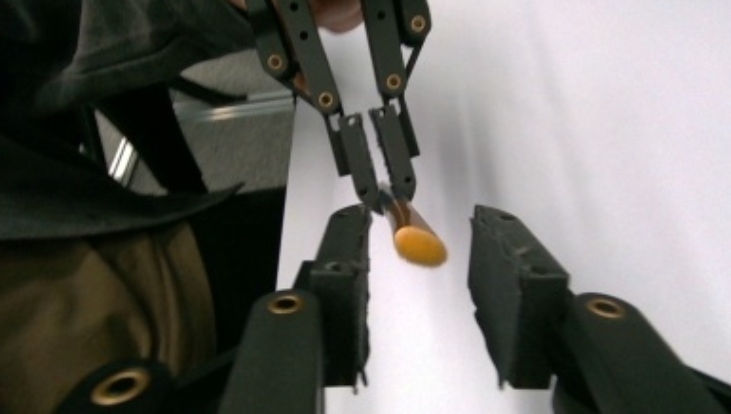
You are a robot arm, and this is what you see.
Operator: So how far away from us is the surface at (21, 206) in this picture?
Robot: 31 cm.
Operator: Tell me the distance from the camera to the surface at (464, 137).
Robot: 29 cm.
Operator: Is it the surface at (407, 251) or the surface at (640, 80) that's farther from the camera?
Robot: The surface at (640, 80).
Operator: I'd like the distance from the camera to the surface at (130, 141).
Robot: 49 cm.
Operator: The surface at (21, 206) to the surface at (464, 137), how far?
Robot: 33 cm.
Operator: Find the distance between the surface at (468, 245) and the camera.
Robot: 25 cm.
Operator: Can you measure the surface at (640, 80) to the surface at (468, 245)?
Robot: 18 cm.
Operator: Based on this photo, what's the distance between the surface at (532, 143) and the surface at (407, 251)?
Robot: 18 cm.
